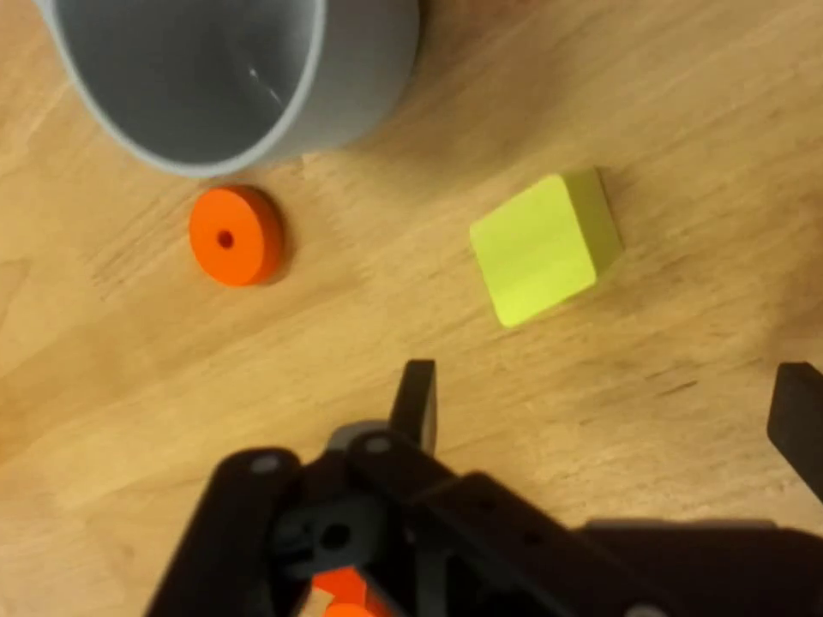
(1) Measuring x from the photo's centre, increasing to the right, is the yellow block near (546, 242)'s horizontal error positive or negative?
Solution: positive
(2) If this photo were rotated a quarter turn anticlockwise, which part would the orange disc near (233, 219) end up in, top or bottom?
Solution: bottom
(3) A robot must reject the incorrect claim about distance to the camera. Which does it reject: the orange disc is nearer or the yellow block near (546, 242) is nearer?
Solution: the orange disc is nearer
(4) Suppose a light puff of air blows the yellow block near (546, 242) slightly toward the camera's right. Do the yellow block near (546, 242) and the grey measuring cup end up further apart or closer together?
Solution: further apart
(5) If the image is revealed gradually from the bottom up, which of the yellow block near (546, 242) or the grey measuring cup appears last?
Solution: the grey measuring cup
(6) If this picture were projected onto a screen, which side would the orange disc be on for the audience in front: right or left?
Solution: left
